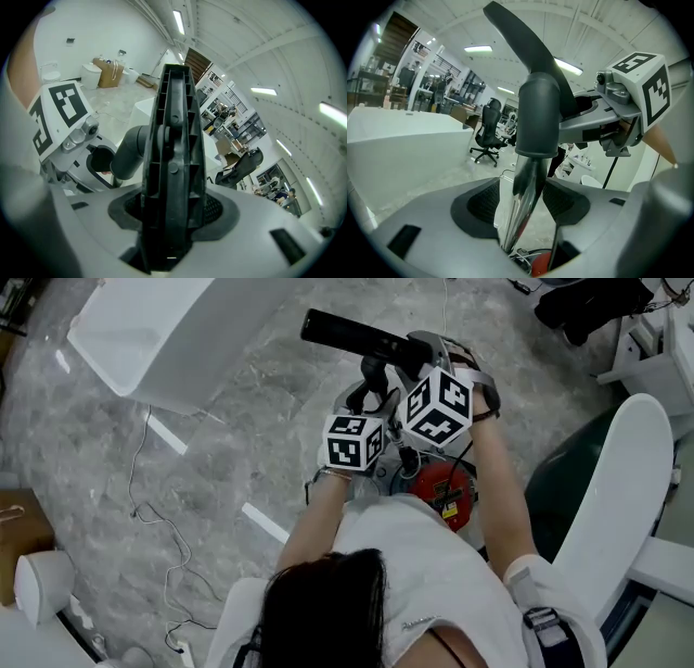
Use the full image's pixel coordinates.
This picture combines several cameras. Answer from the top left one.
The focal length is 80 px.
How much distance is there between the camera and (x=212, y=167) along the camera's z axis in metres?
1.130

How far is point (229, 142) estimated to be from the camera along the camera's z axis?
1.876m

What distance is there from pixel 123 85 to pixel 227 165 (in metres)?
4.285

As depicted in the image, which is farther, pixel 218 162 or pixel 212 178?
pixel 212 178

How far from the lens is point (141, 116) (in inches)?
34.71

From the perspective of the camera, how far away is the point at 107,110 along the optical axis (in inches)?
48.50

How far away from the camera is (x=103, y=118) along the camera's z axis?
108.6 cm

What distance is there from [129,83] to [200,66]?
3535 mm

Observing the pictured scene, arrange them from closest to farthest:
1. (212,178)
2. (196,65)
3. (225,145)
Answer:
(212,178) → (225,145) → (196,65)

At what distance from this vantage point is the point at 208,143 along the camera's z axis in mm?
1393

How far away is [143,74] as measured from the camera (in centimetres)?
355.4

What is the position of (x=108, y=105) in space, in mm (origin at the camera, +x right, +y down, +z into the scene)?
(-1316, -693, 1303)

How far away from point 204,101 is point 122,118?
3.749m

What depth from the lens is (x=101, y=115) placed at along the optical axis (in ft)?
3.588

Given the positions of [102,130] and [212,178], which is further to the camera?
[212,178]

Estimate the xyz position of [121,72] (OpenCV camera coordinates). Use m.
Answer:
(-1.458, -1.871, 1.662)

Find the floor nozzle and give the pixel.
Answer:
(171, 124)

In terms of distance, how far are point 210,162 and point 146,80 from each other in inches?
163.50
